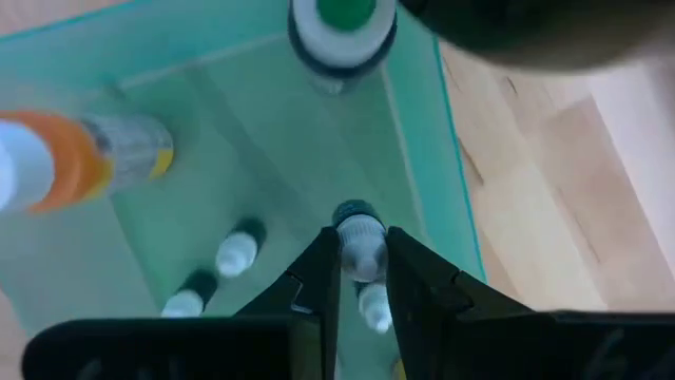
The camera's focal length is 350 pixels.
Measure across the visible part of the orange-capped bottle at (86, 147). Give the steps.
Actual span ~ 3.1 cm
Edge pixels: (86, 117), (86, 198)
Span in the image = 198 - 117 = 81 px
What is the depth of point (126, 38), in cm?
18.0
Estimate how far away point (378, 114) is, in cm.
18.9
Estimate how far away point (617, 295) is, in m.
0.212
